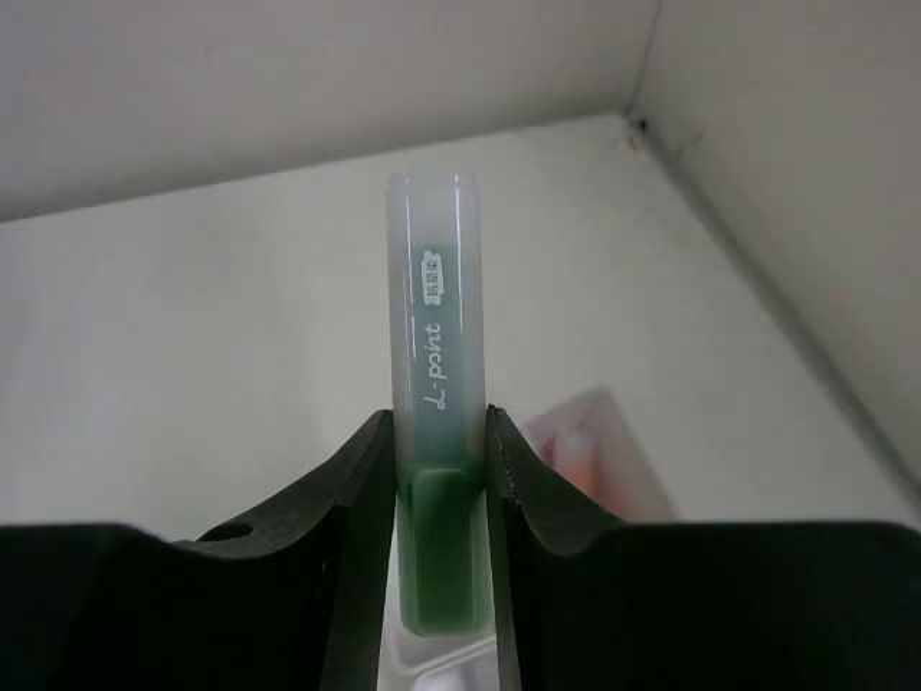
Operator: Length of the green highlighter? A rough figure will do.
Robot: approximately 11 cm
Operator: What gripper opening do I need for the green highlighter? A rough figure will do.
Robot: approximately 2 cm
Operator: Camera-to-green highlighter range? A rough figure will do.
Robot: approximately 14 cm
